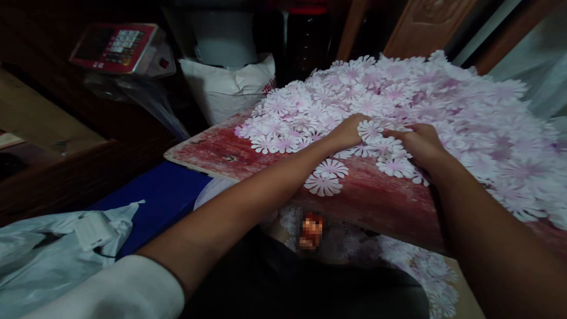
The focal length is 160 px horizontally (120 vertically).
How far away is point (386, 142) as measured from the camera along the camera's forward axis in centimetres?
28.9

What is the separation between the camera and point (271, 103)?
0.374 meters

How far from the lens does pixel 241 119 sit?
411 millimetres

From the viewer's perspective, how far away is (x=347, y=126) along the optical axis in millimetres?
294

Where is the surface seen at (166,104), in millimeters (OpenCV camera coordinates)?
(-340, -211, 478)

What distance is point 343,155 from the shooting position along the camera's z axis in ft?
1.002

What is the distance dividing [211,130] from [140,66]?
0.657 ft

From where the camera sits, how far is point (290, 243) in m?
0.576

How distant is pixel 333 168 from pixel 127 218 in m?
0.723

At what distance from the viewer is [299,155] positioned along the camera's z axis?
9.28 inches

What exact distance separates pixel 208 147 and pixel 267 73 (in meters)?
0.434

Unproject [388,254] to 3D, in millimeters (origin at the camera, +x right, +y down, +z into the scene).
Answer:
(365, 436, 538)

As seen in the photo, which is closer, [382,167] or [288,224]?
[382,167]

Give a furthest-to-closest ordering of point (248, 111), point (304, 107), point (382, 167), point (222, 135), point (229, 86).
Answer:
point (229, 86)
point (248, 111)
point (304, 107)
point (222, 135)
point (382, 167)

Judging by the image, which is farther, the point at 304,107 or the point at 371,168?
the point at 304,107

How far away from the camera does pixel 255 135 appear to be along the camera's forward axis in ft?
1.125

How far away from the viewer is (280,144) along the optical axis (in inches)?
12.66

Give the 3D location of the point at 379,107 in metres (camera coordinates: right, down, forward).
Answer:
(0.216, -0.155, 0.358)

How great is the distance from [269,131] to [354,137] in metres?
0.162

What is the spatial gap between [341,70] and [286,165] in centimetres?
39.0

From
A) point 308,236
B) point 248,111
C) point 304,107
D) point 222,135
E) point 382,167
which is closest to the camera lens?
point 382,167

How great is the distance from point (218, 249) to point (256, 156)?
19.1 cm

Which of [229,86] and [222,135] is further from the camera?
[229,86]
